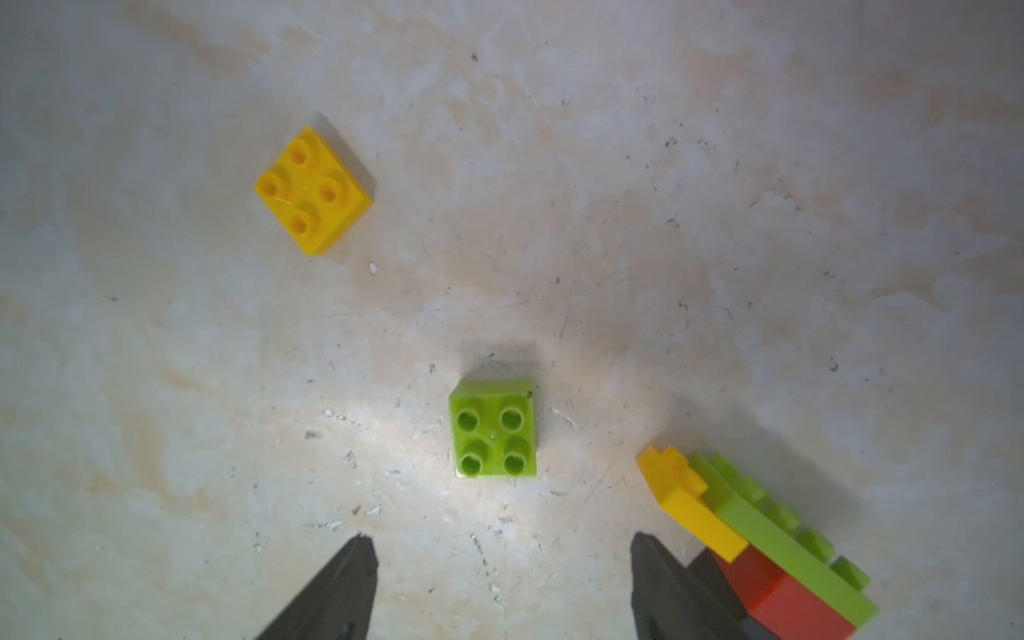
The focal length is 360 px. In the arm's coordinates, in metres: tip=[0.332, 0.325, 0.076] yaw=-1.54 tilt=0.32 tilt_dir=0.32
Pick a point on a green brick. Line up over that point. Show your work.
Green brick: pixel (488, 405)
Spot straight below the gripper: (517, 466)
Gap right in the image ≈ -0.011 m
Gap up in the image ≈ 0.020 m
Image right, in the arm's axes = (cos(yaw), sin(yaw)) = (cos(-1.54), sin(-1.54)) = (0.031, -1.000)
Image up, in the arm's axes = (-sin(yaw), cos(yaw)) = (1.000, 0.031)
Move = gap right × image right + gap up × image up = -0.011 × (0.031, -1.000) + 0.020 × (1.000, 0.031) = (0.020, 0.012) m
Target = tip + move = (0.332, 0.325) + (0.020, 0.012) = (0.352, 0.337) m
Length of the move = √(0.020² + 0.012²) = 0.023 m
Already lined up (within 0.02 m)? 0.023 ≥ 0.02, so no
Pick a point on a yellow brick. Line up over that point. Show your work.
Yellow brick: pixel (307, 188)
Spot straight below the gripper: (517, 466)
Gap right in the image ≈ -0.082 m
Gap up in the image ≈ 0.096 m
Image right, in the arm's axes = (cos(yaw), sin(yaw)) = (cos(-1.54), sin(-1.54)) = (0.031, -1.000)
Image up, in the arm's axes = (-sin(yaw), cos(yaw)) = (1.000, 0.031)
Move = gap right × image right + gap up × image up = -0.082 × (0.031, -1.000) + 0.096 × (1.000, 0.031) = (0.093, 0.085) m
Target = tip + move = (0.332, 0.325) + (0.093, 0.085) = (0.425, 0.410) m
Length of the move = √(0.093² + 0.085²) = 0.126 m
Already lined up (within 0.02 m)? 0.126 ≥ 0.02, so no
